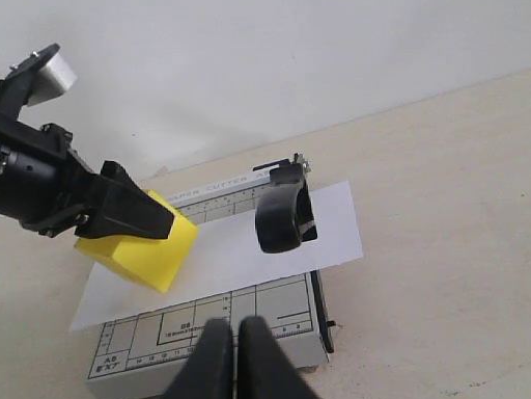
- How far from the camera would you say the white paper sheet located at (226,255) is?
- 44.2 cm
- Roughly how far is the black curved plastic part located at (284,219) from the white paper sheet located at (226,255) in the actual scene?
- 22.9 cm
